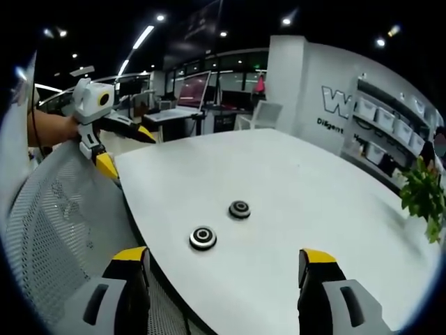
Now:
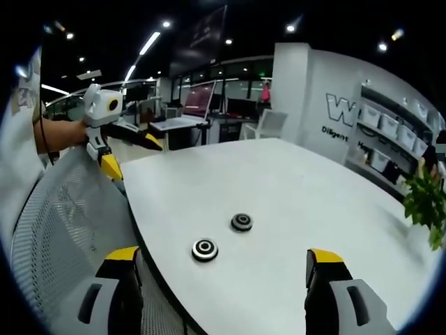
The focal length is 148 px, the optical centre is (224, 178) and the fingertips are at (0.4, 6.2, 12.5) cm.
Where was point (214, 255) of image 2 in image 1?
[212, 243]
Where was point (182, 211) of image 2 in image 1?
[178, 201]
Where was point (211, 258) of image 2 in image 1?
[209, 246]
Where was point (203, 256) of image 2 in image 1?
[201, 244]
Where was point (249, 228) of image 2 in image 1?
[247, 215]
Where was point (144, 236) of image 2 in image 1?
[140, 228]
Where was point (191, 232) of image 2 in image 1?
[188, 221]
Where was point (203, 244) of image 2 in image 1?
[201, 232]
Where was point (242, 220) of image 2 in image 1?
[239, 207]
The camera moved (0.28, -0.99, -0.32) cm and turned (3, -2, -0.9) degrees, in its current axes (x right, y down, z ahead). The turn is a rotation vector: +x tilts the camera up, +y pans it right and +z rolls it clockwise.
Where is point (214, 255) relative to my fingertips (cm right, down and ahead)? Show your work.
In image 1: (212, 243)
Lens distortion: small
Corrected for the turn = (212, 243) rotated by (-3, 2, 0.9) degrees = (216, 252)
Disparity in y = 252 - 255 = -3 px, too small to triangulate
Depth ≈ 21.3 cm
Right of the camera ≈ -1.7 cm
Down from the camera ≈ 12.3 cm
From the fingertips = (right, down, depth) - fingertips = (-1.7, 12.3, 21.3) - (0.4, 6.2, 12.5) = (-2.1, 6.1, 8.8) cm
Between the fingers? no
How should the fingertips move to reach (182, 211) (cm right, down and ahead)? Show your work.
In image 1: (178, 201)
Lens distortion: small
Corrected for the turn = (178, 201) rotated by (-3, 2, 0.9) degrees = (183, 208)
Disparity in y = 208 - 211 = -3 px, too small to triangulate
Depth ≈ 31.3 cm
Right of the camera ≈ -9.4 cm
Down from the camera ≈ 7.4 cm
From the fingertips = (right, down, depth) - fingertips = (-9.4, 7.4, 31.3) - (0.4, 6.2, 12.5) = (-9.8, 1.2, 18.8) cm
Between the fingers? no
